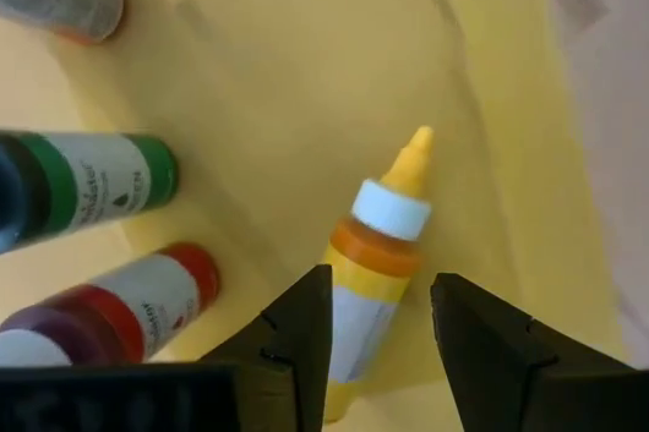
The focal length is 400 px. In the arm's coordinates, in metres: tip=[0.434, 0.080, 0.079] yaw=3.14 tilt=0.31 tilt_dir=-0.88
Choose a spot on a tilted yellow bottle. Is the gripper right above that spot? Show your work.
Tilted yellow bottle: pixel (372, 267)
Going straight down, the gripper lands at: (398, 258)
Error right in the image ≈ -0.009 m
Error up in the image ≈ -0.003 m
Image right, in the arm's axes = (cos(yaw), sin(yaw)) = (cos(3.14), sin(3.14)) = (-1.000, 0.002)
Image up, in the arm's axes = (-sin(yaw), cos(yaw)) = (-0.002, -1.000)
Move = error right * image right + error up * image up = -0.009 * (-1.000, 0.002) + (-0.003) * (-0.002, -1.000) = (0.009, 0.003) m
Goal = tip + move = (0.434, 0.080) + (0.009, 0.003) = (0.443, 0.083) m
Distance to move = sqrt(0.009^2 + 0.003^2) = 0.009 m
Lined up (within 0.02 m)? 0.009 < 0.02, so yes
